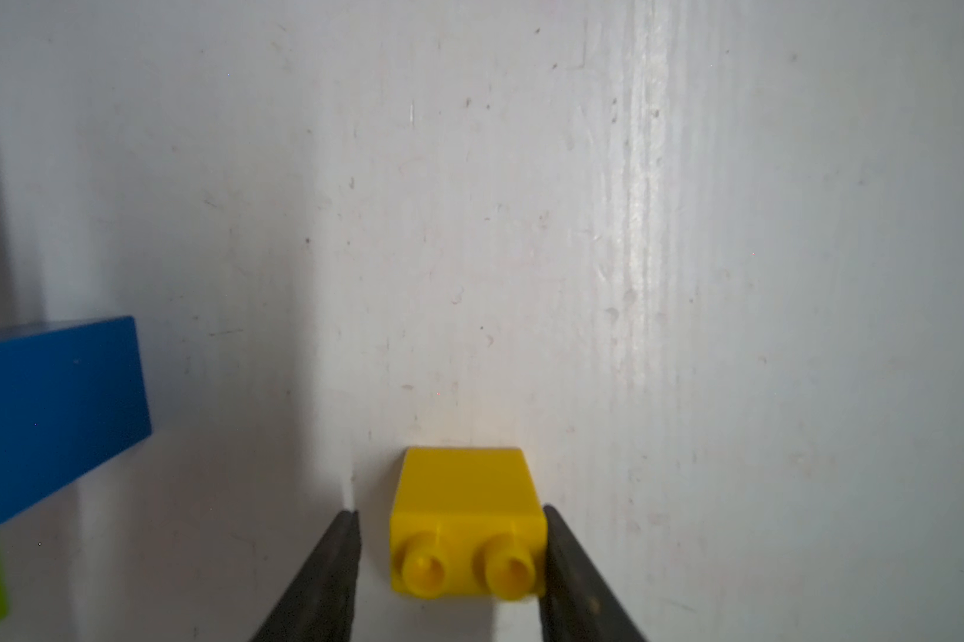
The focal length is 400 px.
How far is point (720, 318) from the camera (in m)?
0.101
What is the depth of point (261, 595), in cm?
11.4
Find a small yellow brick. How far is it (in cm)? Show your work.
Position in the image: (465, 520)
Endpoints: (390, 521), (546, 525)
Apparent size = sqrt((546 - 390)^2 + (525 - 521)^2) = 156 px
Physical size: about 3.1 cm
Distance from the camera = focal length * physical size / apparent size = 400 * 3.1 / 156 = 7.9 cm
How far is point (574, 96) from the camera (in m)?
0.096
